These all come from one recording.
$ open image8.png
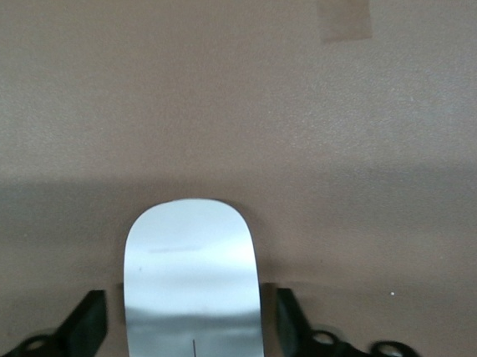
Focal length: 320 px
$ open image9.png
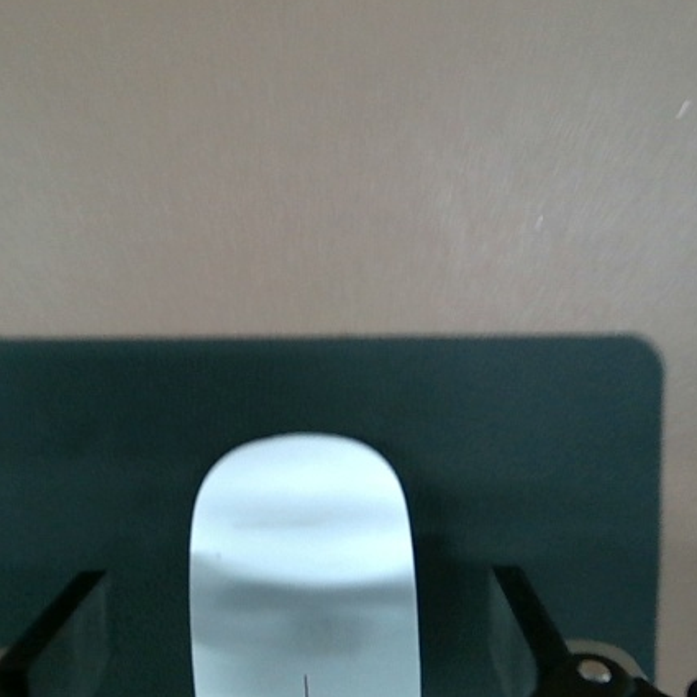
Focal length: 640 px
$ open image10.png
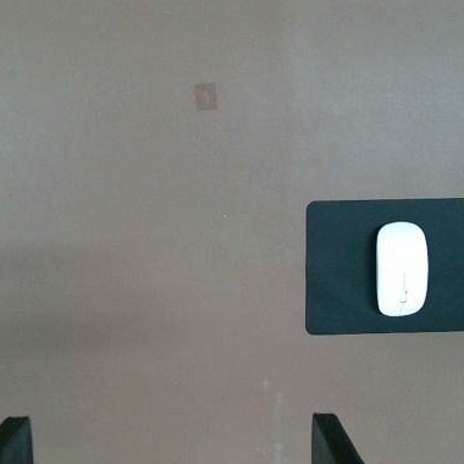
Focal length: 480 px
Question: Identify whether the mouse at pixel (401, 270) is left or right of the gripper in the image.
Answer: right

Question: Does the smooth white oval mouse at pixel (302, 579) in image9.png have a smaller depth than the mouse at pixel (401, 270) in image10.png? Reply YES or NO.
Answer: YES

